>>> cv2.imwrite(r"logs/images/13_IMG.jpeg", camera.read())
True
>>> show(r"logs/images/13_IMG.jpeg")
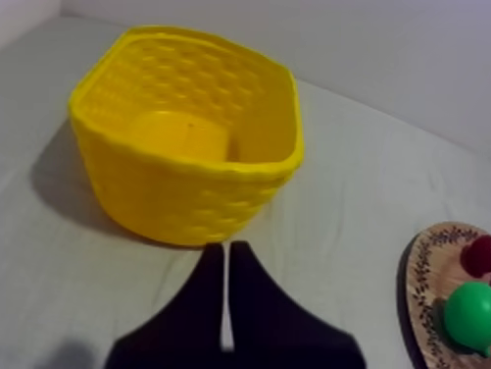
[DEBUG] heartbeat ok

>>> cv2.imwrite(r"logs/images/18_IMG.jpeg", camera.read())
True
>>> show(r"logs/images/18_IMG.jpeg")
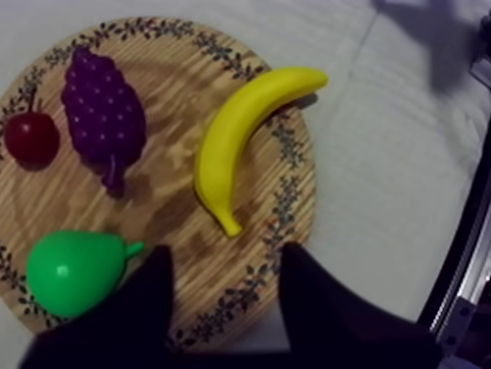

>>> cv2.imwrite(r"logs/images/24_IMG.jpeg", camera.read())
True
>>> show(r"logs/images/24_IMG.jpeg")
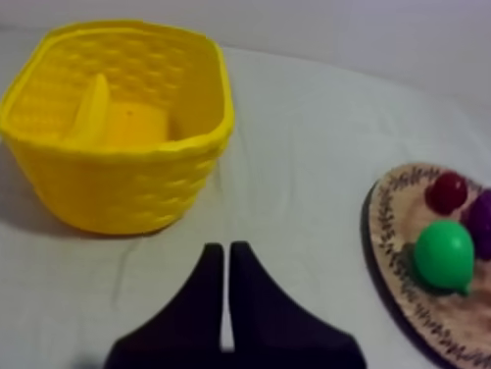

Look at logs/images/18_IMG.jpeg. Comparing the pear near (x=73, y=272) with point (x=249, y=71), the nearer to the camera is the pear near (x=73, y=272).
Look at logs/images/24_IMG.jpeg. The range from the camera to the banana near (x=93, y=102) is 42.9 cm.
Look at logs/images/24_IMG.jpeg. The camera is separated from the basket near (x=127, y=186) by 27.5 cm.
